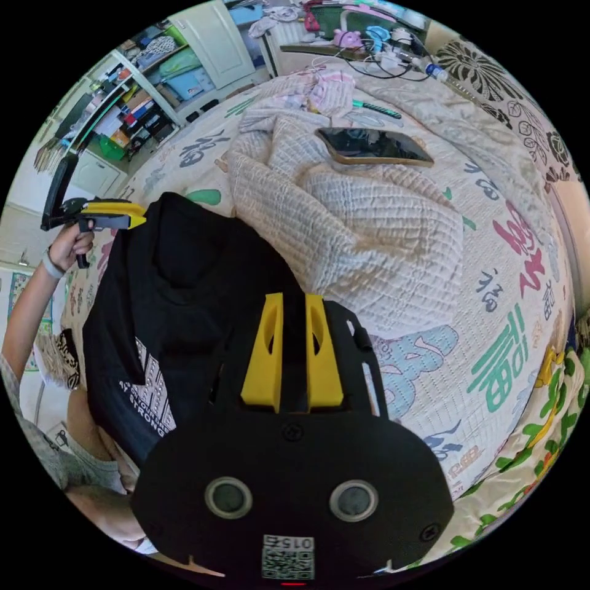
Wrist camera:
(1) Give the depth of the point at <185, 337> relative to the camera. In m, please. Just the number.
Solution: 0.175
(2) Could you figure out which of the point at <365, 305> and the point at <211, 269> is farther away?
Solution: point at <211, 269>
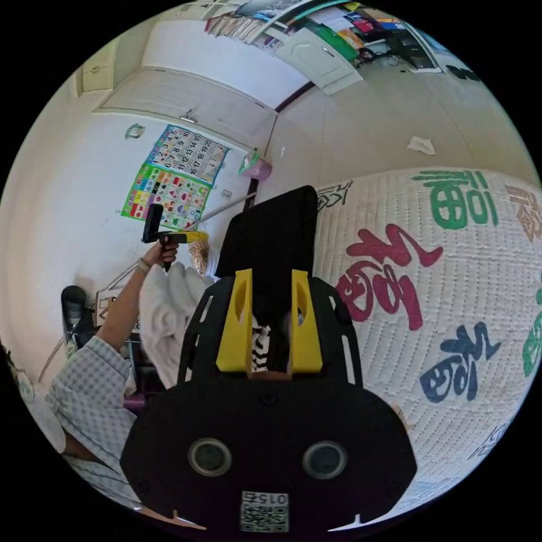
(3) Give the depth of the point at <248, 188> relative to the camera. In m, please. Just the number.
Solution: 1.340
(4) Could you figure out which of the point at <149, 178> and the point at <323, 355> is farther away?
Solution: point at <149, 178>
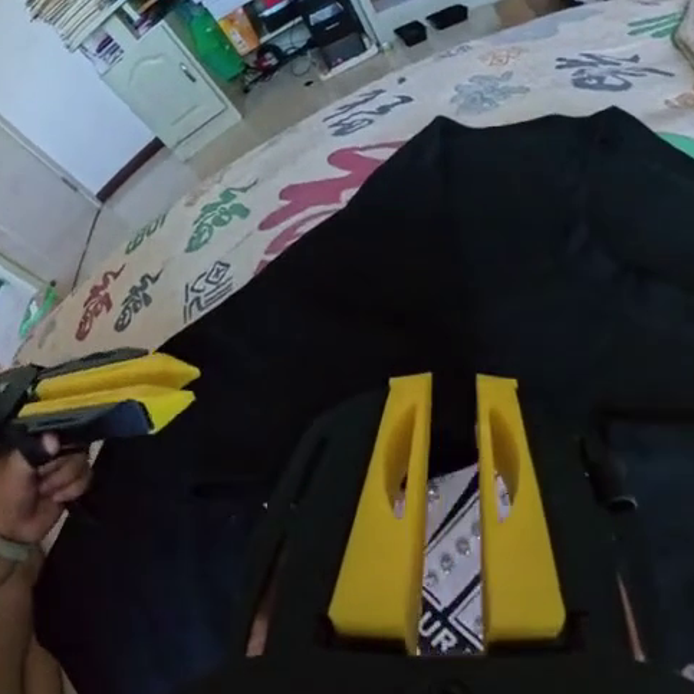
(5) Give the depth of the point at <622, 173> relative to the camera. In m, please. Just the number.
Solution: 0.198
